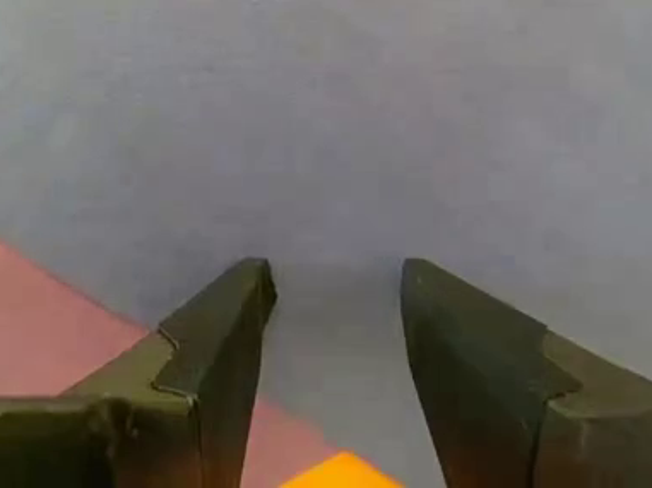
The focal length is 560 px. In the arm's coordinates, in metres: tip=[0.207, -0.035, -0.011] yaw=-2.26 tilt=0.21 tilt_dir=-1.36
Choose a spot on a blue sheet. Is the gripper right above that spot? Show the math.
Blue sheet: pixel (404, 76)
Where the gripper would land: (323, 280)
Error right in the image ≈ 0.014 m
Error up in the image ≈ 0.040 m
Image right, in the arm's axes = (cos(yaw), sin(yaw)) = (cos(-2.26), sin(-2.26)) = (-0.636, -0.772)
Image up, in the arm's axes = (-sin(yaw), cos(yaw)) = (0.772, -0.636)
Move = error right × image right + error up × image up = 0.014 × (-0.636, -0.772) + 0.040 × (0.772, -0.636) = (0.022, -0.036) m
New position = tip + move = (0.207, -0.035) + (0.022, -0.036) = (0.229, -0.071) m
Length of the move = √(0.022² + (-0.036)²) = 0.042 m
Lined up (within 0.02 m)? 0.042 ≥ 0.02, so no
